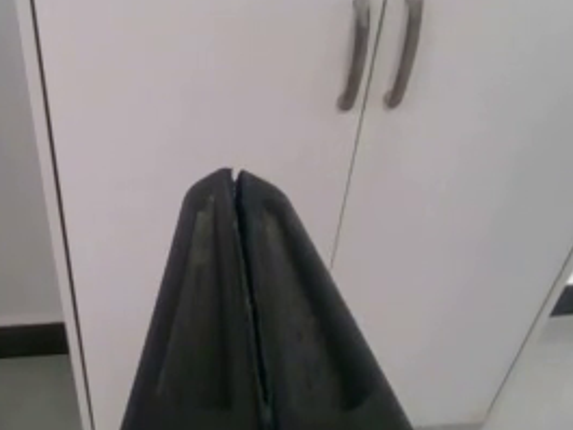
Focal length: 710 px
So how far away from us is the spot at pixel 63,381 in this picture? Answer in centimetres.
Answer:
Close to 102.9 cm.
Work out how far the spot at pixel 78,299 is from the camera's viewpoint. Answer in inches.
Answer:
Maybe 25.6 in.
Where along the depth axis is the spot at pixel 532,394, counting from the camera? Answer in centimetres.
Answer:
It's about 114.4 cm away.
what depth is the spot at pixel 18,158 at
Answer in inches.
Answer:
Around 33.5 in.
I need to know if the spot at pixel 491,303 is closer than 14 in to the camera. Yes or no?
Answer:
no
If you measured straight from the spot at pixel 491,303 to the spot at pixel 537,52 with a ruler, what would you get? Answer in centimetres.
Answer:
My estimate is 30.5 cm.
